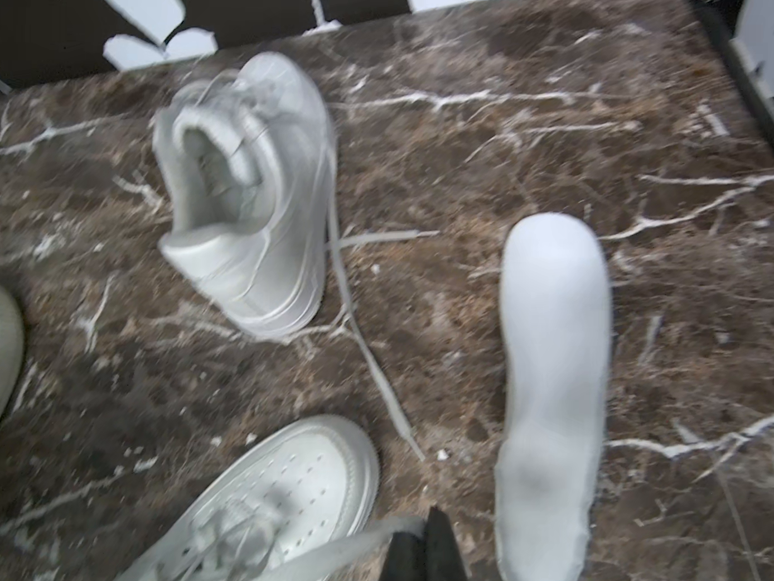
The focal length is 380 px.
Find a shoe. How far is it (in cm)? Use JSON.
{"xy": [555, 304], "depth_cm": 27.7}
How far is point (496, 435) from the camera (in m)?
0.276
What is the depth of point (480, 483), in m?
0.266
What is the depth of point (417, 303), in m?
0.320
